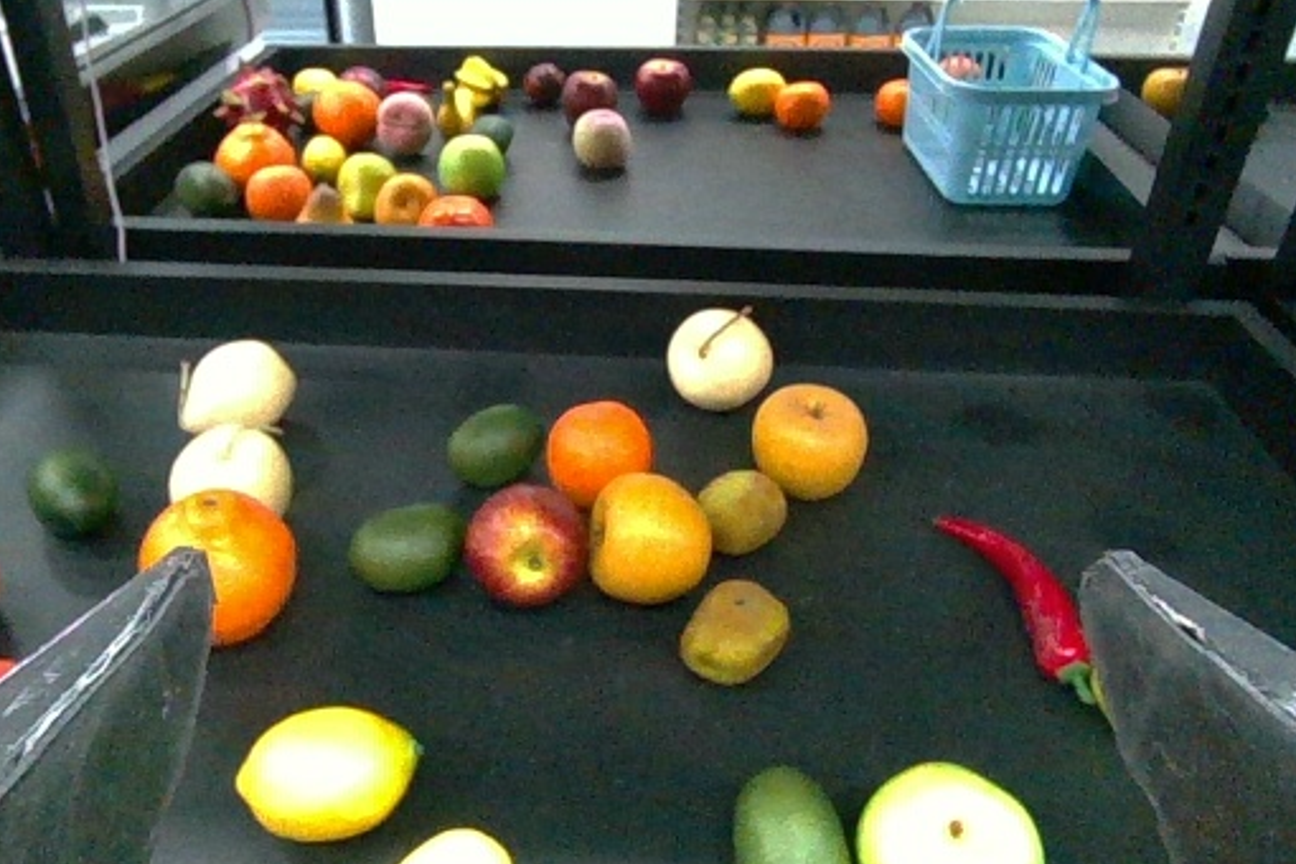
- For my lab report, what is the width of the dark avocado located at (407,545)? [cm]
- About 7.6 cm
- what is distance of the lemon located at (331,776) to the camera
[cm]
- About 52.3 cm
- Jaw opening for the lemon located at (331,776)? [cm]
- About 8.3 cm
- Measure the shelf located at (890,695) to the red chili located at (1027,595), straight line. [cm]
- About 12.6 cm
